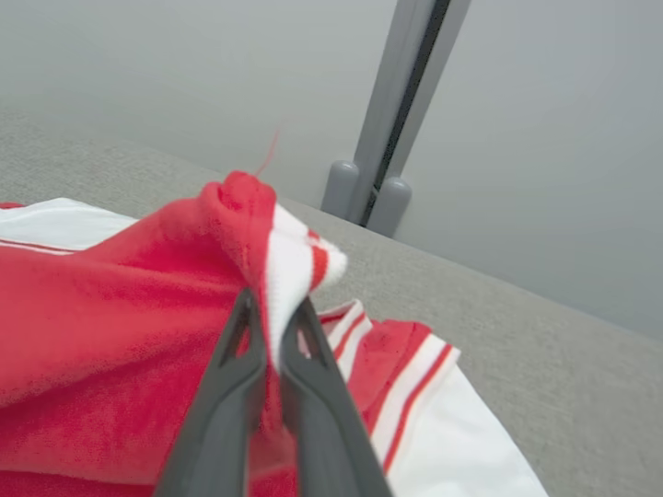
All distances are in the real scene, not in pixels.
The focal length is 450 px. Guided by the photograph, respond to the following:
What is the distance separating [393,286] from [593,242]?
1.199ft

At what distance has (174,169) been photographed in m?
0.35

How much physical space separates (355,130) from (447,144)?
0.361 feet

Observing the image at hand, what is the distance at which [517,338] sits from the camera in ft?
0.98

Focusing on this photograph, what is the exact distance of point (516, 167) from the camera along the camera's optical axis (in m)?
0.54

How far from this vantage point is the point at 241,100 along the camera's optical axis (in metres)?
0.59

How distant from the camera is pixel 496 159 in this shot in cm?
54.0

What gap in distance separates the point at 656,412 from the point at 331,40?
1.463ft

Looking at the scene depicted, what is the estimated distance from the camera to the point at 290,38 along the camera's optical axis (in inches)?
20.72

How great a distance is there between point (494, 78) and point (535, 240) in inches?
8.13

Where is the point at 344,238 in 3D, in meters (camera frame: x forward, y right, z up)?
(0.329, 0.009, 0.007)

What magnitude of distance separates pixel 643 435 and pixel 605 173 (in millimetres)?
324

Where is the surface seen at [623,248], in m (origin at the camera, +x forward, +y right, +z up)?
(0.551, 0.332, -0.001)

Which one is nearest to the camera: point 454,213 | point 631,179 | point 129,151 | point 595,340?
point 595,340

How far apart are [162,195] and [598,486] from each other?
31.4 cm

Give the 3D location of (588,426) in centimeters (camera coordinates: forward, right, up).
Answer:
(26.0, 14.3, -9.9)

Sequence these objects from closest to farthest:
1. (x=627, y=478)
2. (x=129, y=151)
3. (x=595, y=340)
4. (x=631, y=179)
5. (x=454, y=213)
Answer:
(x=627, y=478), (x=595, y=340), (x=129, y=151), (x=631, y=179), (x=454, y=213)

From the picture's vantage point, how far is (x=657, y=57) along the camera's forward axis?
0.43m

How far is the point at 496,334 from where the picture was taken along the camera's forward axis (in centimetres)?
29.7

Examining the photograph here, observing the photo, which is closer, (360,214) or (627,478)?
(627,478)

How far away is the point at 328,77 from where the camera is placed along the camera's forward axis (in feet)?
1.77

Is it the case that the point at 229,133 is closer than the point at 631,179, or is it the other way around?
the point at 631,179

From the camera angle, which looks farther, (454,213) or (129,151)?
(454,213)
